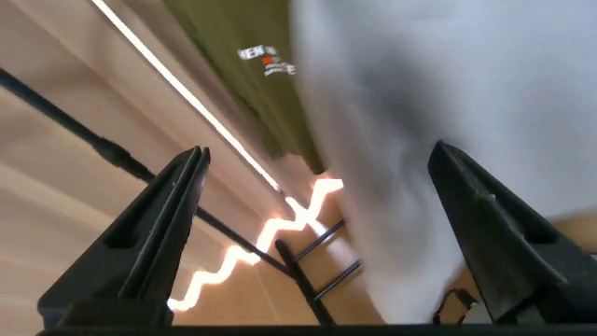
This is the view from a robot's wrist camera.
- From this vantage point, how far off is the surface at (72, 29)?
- 56.0 centimeters
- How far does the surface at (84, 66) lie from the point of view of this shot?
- 62.1 centimeters
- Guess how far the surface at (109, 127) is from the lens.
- 70.3 centimeters
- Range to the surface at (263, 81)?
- 59.0 centimeters
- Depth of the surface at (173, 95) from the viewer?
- 72.8 centimeters
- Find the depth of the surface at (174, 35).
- 64.4 centimeters
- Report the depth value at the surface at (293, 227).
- 119.9 centimeters
